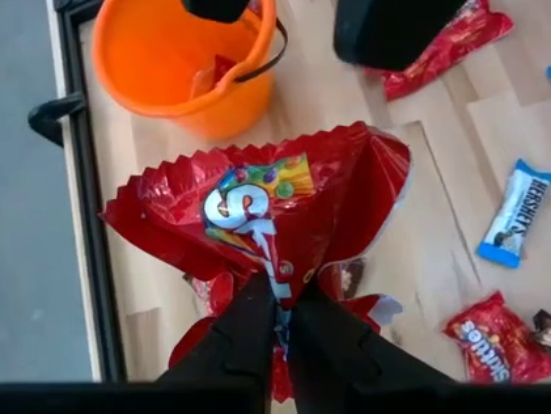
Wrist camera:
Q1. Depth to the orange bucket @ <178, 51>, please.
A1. about 46.8 centimeters

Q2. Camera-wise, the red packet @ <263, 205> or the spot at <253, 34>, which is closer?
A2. the red packet @ <263, 205>

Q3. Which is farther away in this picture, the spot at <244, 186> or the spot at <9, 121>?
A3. the spot at <9, 121>

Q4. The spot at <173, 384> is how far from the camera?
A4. about 3.5 centimeters

